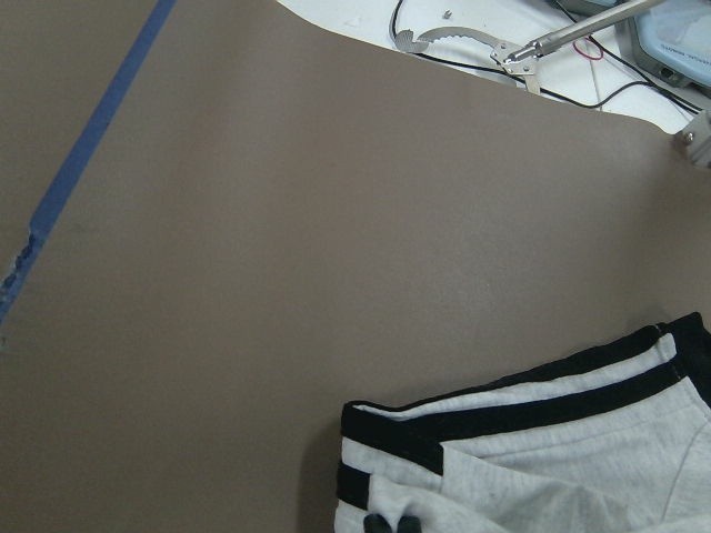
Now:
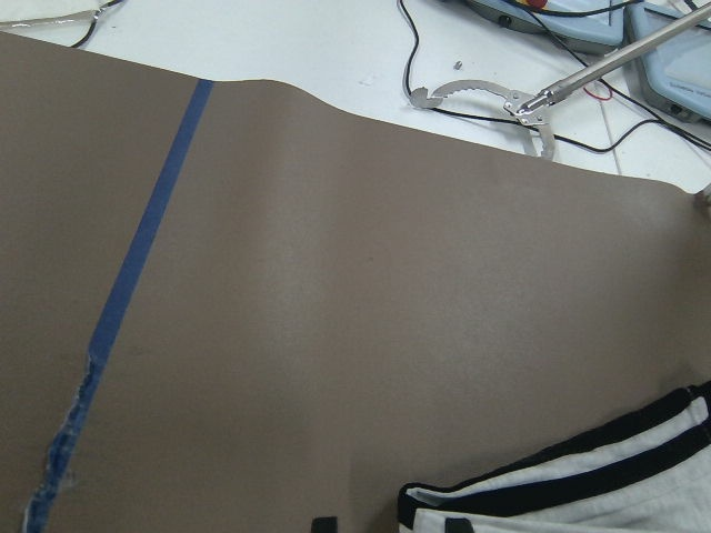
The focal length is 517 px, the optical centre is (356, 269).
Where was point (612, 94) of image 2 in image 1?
[603, 55]
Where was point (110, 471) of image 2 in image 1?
[42, 338]
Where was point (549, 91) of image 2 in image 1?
[537, 43]
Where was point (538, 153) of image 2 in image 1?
hidden
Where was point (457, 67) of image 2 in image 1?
[446, 16]
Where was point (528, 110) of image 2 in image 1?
[515, 60]
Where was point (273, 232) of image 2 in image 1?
[234, 131]
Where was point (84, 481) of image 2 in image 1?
[14, 345]
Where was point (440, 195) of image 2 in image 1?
[411, 113]
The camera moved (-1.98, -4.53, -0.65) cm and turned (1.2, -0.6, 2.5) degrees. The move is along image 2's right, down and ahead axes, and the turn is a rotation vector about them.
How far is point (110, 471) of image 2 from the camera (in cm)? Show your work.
Same point in image 1: (42, 338)
Lens distortion: small
Without the rotation = (42, 338) rotated by (-1.2, 0.6, -2.5) degrees = (52, 362)
Disparity in y = 362 - 471 = -109 px
Pixels from centre = 362 - 269 = 93 px
Depth = (focal length * move down - pixels from centre * move ahead) / disparity = (517 * (-4.53) - 93 * (-0.65)) / (-109) = (-2342.01 - (-60.45)) / (-109) = -2281.56 / (-109) = 20.9 cm
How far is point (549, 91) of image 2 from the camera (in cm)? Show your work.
Same point in image 1: (537, 43)
Lens distortion: small
Without the rotation = (537, 43) rotated by (-1.2, 0.6, -2.5) degrees = (532, 47)
Disparity in y = 47 - 91 = -44 px
Pixels from centre = 47 - 269 = -222 px
Depth = (focal length * move down - pixels from centre * move ahead) / disparity = (517 * (-4.53) - (-222) * (-0.65)) / (-44) = (-2342.01 - 144.3) / (-44) = -2486.31 / (-44) = 56.5 cm
